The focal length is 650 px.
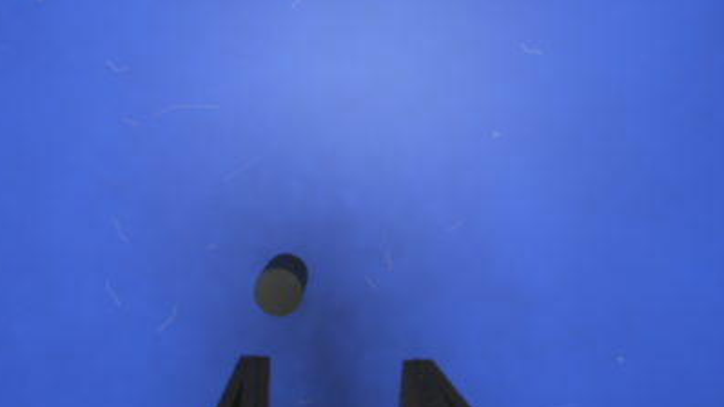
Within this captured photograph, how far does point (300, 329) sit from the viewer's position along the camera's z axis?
0.815 ft

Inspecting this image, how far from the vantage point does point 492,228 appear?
24.6 centimetres

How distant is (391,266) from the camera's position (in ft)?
0.809

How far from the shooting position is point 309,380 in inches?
9.86

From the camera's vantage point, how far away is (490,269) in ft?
0.811

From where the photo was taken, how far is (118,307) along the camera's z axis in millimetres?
246

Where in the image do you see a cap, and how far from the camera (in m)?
(282, 286), 0.216 m

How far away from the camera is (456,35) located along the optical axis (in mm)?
239
